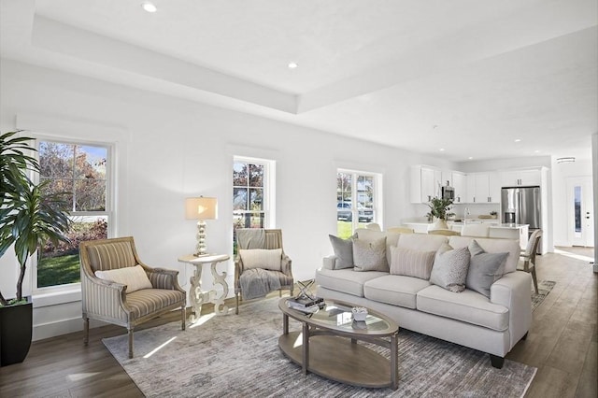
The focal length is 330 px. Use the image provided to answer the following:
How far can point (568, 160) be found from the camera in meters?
9.00

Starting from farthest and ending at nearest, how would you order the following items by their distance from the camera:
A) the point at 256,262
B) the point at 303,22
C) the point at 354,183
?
the point at 354,183 → the point at 256,262 → the point at 303,22

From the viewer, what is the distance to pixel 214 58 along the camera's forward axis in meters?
3.63

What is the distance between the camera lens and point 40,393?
2.31 m

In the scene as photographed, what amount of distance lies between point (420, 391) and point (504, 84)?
336 centimetres

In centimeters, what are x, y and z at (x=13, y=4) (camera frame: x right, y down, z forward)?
(-201, -137, 232)

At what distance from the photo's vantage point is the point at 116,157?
3.74 m

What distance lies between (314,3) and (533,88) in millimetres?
2911

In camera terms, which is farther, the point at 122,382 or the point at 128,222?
the point at 128,222

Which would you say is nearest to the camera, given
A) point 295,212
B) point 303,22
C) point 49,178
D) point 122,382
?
point 122,382

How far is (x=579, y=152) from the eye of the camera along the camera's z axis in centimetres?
838

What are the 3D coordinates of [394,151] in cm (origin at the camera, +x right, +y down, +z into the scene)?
(225, -111, 775)

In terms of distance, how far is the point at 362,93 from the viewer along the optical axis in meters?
4.04

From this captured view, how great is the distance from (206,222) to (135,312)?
1.69 metres

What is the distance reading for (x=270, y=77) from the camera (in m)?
4.12

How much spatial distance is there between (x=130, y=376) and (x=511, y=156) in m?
9.91

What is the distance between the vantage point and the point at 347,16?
9.17 feet

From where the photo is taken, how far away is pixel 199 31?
3.06 meters

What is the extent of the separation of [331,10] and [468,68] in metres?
1.57

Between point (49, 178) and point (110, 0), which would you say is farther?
point (49, 178)

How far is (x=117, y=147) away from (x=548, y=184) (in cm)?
1035

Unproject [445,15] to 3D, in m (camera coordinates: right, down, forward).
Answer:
(1.24, -1.56, 2.80)

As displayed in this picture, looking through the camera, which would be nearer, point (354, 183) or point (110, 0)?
point (110, 0)
